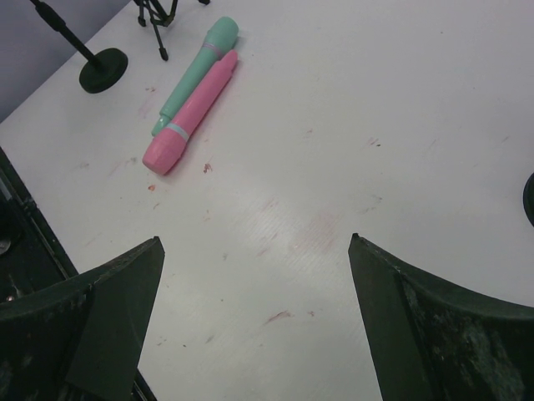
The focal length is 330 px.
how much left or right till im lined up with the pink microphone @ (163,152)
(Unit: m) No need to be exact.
left: 0.14
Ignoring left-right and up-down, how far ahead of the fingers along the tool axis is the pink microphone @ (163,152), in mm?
271
